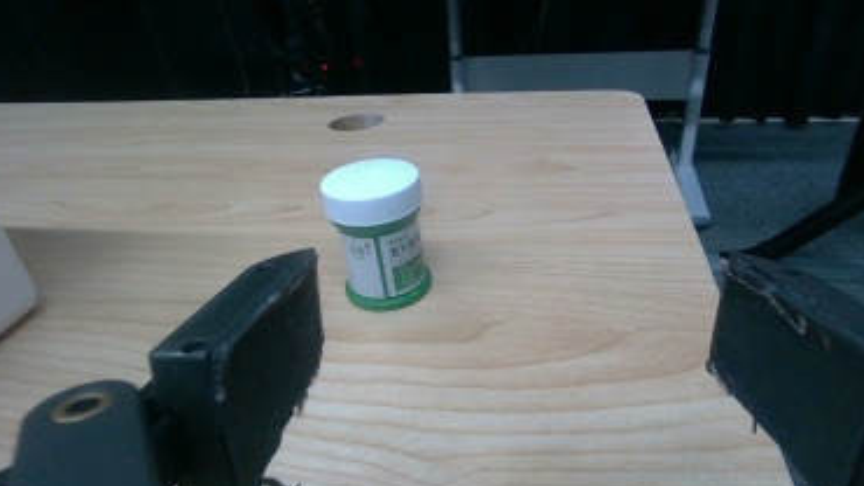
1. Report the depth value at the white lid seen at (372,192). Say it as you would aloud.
Eight inches.
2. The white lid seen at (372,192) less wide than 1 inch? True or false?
False.
